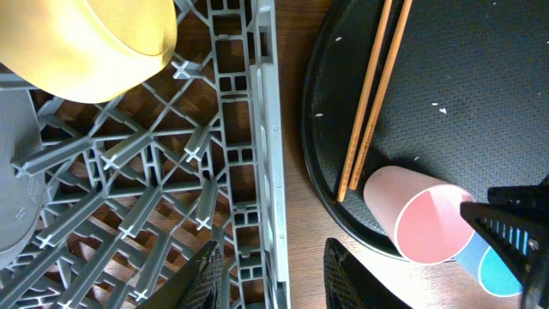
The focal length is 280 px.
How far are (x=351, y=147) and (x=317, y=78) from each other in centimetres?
7.8

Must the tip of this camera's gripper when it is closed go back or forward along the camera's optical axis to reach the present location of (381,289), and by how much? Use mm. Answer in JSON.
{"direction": "back", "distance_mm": 34}

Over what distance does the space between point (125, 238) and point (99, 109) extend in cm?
14.2

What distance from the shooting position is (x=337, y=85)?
0.901 ft

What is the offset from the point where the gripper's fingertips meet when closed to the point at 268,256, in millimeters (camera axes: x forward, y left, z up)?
(179, 6, -66)

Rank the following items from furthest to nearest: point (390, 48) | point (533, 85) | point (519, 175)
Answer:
point (519, 175) > point (533, 85) > point (390, 48)

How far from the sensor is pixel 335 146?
0.29 metres

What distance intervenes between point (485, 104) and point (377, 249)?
0.655 feet

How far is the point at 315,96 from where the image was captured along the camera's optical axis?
27.5cm

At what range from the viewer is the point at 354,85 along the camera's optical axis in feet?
0.91

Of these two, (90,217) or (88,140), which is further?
(90,217)

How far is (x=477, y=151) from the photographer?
1.042 feet

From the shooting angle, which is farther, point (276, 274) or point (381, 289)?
point (276, 274)

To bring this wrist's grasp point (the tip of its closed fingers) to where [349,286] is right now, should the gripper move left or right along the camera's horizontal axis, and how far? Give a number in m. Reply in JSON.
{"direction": "right", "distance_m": 0.018}

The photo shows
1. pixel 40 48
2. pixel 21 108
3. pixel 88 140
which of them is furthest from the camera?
pixel 88 140

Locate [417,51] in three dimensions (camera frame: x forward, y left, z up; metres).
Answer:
(0.276, -0.142, 0.104)

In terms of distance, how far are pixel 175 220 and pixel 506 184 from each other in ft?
1.28

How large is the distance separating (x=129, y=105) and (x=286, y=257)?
0.640ft

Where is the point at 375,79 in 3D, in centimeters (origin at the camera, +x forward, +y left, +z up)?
(27.7, -10.0, 7.6)

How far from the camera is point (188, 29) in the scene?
0.808 ft

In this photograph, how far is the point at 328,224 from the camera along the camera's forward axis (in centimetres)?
32.3

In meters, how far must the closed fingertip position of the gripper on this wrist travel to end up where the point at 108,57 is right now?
0.12

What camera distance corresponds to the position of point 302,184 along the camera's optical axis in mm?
304

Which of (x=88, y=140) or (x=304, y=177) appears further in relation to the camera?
(x=304, y=177)

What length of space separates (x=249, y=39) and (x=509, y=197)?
25.2 centimetres

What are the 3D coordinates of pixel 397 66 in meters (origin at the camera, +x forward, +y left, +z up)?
(0.278, -0.123, 0.089)

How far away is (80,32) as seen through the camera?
12.6 cm
